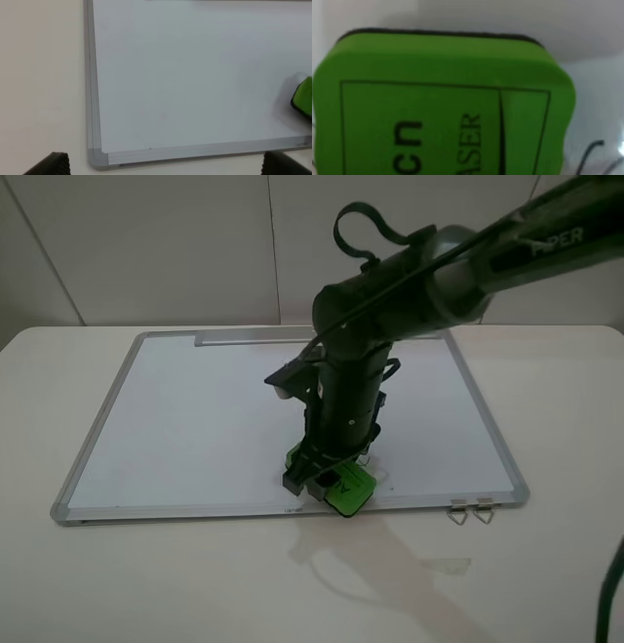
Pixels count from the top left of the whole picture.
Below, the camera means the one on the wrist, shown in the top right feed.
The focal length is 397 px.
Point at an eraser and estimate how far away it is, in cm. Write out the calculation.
Location: (439, 160)
Edges: (315, 146), (562, 146)
Span in pixels = 562 - 315 = 247 px
Real span ≈ 5.3 cm
Depth = focal length * real span / span in pixels = 397 * 5.3 / 247 = 8.5 cm
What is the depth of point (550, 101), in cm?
8.2
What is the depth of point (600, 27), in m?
0.129
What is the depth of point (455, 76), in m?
0.081
